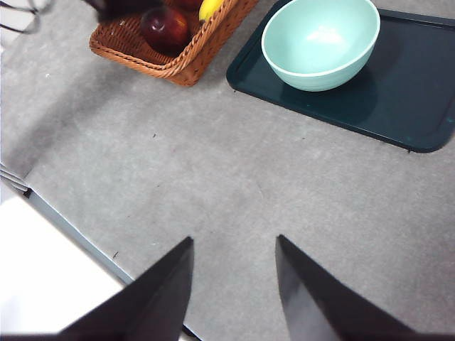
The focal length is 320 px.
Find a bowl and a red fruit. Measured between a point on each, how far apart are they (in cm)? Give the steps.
Bowl: pixel (318, 42), depth ≈ 38.9 cm
Red fruit: pixel (165, 30), depth ≈ 42.3 cm
Gap in the image plane ≈ 19.4 cm
Depth gap = 42.3 - 38.9 = 3.4 cm
Distance = √(gap in the image plane² + depth gap²) = √(19.4² + 3.4²) = 19.7 cm
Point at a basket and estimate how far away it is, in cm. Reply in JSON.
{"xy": [117, 40], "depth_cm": 48.8}
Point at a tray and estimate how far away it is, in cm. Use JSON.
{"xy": [399, 102], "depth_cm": 33.1}
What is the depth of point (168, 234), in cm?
35.3
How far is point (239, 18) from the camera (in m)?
0.455
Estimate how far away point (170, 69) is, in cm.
38.1
